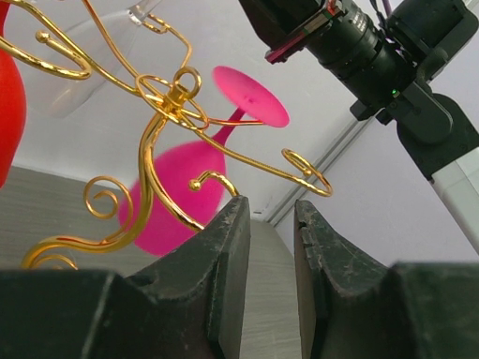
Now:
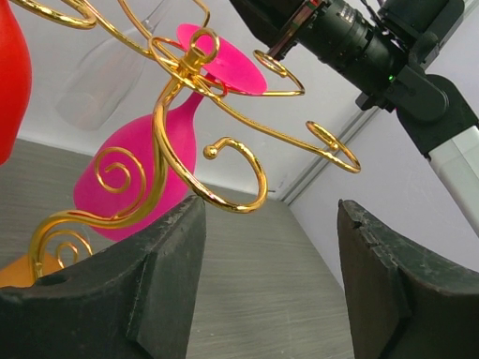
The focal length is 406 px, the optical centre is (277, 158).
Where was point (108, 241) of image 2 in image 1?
[95, 264]
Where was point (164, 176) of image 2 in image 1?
[150, 203]
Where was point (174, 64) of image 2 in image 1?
[159, 100]
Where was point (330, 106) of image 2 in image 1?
[313, 129]
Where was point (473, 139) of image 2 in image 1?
moved
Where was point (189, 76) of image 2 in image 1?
[173, 110]
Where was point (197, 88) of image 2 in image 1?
[180, 122]
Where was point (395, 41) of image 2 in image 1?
moved
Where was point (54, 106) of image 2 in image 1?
[43, 132]
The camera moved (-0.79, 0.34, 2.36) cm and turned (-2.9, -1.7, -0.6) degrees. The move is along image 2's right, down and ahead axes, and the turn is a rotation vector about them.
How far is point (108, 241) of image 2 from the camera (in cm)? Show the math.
Same point in image 1: (95, 264)
Lens distortion: small
Without the rotation = (95, 264) rotated by (2.9, 1.7, 0.6) degrees = (110, 239)
Parallax in x = 110 - 108 = 2 px, too small to triangulate
Estimated depth ~ 53.9 cm
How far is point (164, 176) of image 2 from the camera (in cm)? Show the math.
Same point in image 1: (150, 203)
Lens distortion: small
Without the rotation = (150, 203) rotated by (2.9, 1.7, 0.6) degrees = (163, 181)
Parallax in y = 181 - 176 = 5 px, too small to triangulate
Estimated depth ~ 27.1 cm
